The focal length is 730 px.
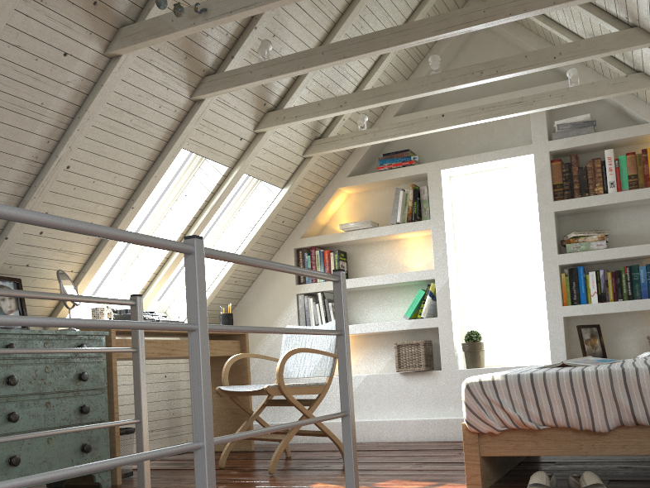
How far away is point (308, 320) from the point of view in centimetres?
517

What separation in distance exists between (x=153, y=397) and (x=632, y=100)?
11.5ft

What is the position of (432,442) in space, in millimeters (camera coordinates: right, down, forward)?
(685, 1260, 4511)

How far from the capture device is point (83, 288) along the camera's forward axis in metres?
3.95

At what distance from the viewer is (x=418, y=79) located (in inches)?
150

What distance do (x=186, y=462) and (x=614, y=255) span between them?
285cm

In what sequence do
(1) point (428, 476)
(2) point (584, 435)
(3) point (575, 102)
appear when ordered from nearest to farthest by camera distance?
(2) point (584, 435) → (1) point (428, 476) → (3) point (575, 102)

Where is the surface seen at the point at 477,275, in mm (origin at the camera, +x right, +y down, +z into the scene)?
(1052, 216, 5003)

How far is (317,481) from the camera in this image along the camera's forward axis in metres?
3.24

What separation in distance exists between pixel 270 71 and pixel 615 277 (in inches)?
95.2

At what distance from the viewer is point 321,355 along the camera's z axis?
4.02 meters

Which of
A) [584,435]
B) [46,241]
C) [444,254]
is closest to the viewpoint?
[584,435]

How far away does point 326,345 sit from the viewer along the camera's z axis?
402 centimetres

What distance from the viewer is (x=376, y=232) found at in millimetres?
5022

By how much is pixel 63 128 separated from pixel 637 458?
3.00 m

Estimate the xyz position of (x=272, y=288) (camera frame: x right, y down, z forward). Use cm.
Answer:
(-38, 33, 532)

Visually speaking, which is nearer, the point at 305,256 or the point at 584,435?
the point at 584,435

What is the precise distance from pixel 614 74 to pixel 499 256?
135cm

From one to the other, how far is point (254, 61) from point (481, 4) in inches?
49.4

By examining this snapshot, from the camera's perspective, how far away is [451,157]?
508cm

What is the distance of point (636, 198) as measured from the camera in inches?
171

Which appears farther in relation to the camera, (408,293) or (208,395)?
(408,293)
